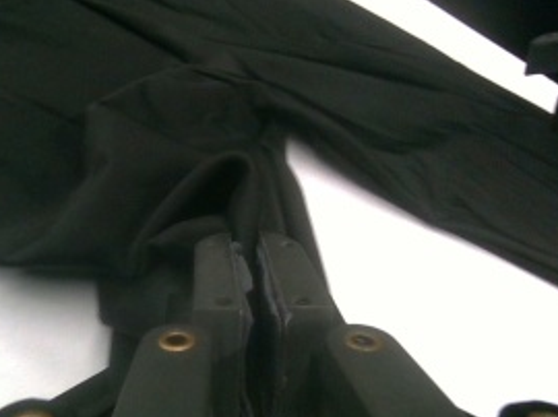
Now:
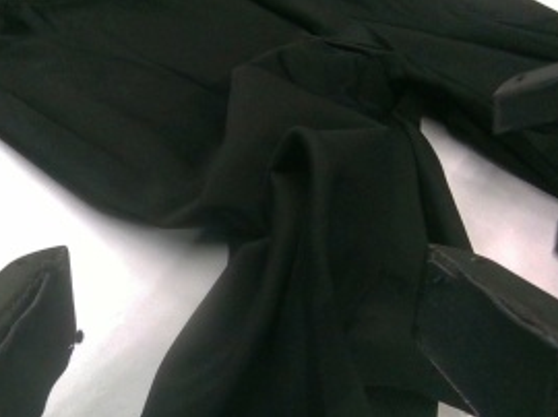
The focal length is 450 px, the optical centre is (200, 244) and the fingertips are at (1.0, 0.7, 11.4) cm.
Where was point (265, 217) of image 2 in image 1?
[127, 258]
